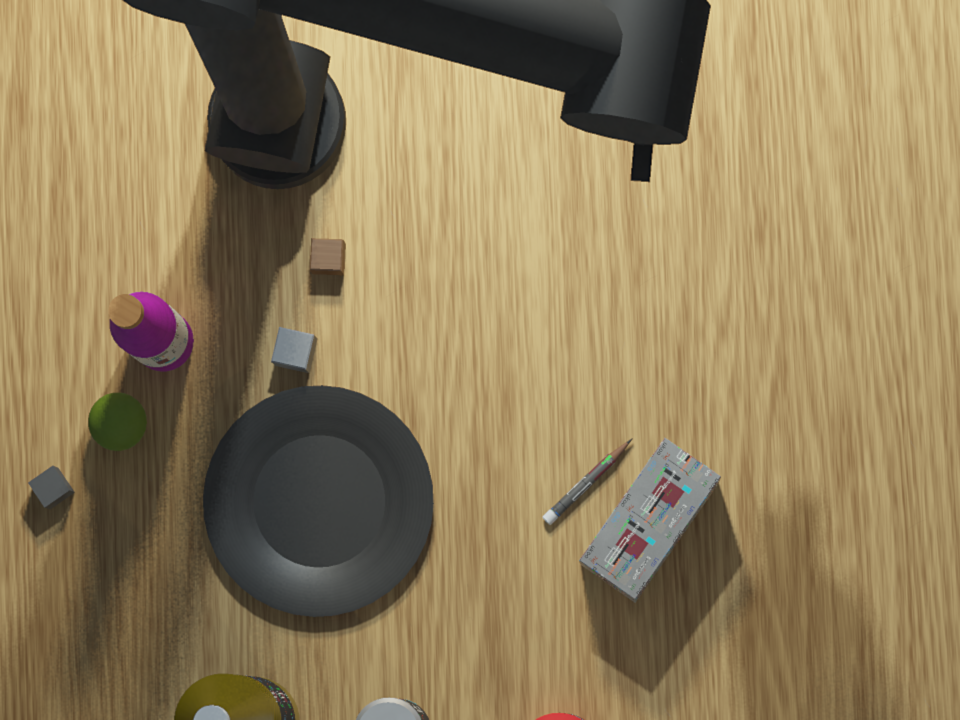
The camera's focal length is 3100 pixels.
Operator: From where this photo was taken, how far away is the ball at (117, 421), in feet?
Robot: 9.8 ft
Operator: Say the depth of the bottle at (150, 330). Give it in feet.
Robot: 9.4 ft
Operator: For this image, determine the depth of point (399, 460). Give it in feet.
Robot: 9.9 ft
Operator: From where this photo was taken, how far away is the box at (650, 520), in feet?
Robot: 9.6 ft
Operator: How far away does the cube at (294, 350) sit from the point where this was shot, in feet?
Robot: 9.8 ft
